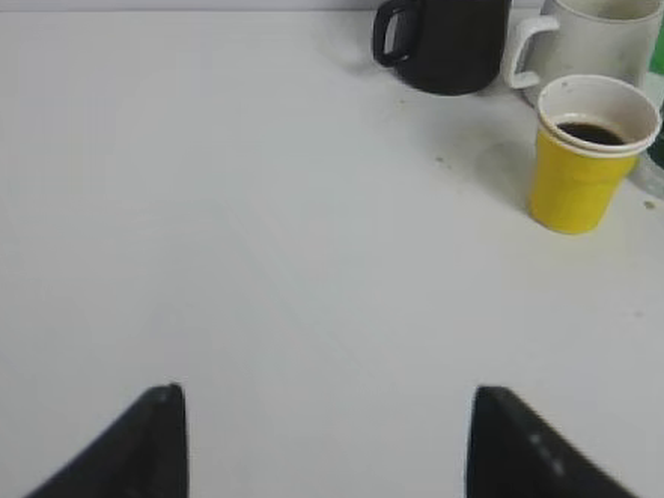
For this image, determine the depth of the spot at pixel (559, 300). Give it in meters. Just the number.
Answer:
0.463
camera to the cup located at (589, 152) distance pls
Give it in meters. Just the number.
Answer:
0.444
